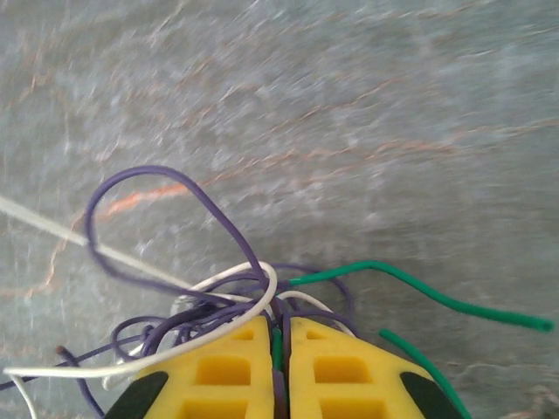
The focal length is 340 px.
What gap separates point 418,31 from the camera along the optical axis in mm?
135

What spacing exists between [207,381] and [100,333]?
0.13 m

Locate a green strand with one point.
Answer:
(419, 289)

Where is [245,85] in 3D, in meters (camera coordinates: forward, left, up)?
(0.158, 0.017, 0.056)

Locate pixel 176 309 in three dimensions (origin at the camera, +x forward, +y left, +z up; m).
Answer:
(0.154, 0.048, -0.047)

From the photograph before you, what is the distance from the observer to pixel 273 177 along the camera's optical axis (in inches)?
5.84

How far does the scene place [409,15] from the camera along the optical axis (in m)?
0.14

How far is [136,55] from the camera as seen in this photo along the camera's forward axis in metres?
0.18

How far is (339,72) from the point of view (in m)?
0.14

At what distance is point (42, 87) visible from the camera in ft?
0.66

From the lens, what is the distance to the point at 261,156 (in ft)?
0.50

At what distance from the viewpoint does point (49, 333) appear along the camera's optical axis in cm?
18.0

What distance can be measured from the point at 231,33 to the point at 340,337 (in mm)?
147

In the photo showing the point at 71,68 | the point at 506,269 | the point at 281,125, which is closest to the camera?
the point at 506,269

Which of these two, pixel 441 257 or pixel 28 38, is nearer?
pixel 441 257

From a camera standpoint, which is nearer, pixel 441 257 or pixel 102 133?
pixel 441 257

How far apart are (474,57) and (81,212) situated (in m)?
0.20

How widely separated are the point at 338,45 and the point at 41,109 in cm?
17.6
